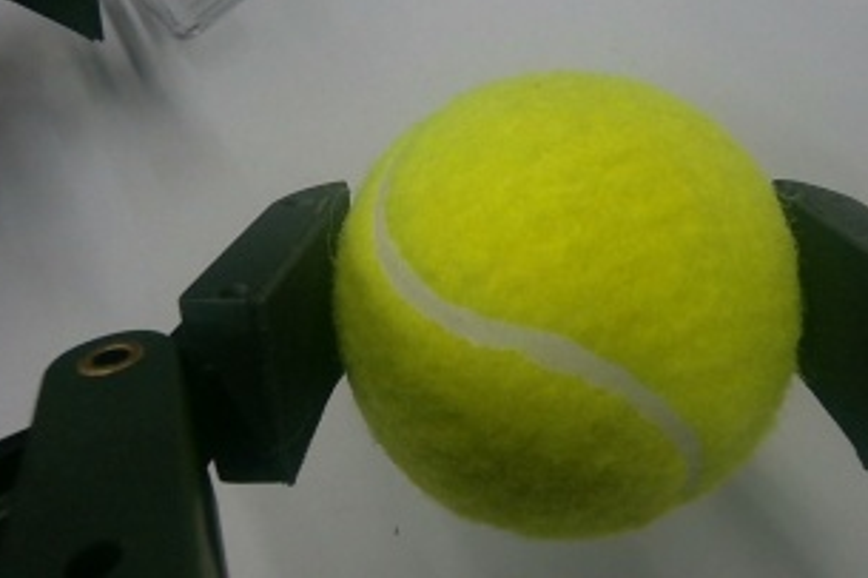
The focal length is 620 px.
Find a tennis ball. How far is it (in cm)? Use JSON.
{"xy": [567, 286], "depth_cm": 7.0}
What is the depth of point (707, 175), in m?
0.079
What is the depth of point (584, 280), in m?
0.070
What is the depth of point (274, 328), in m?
0.072
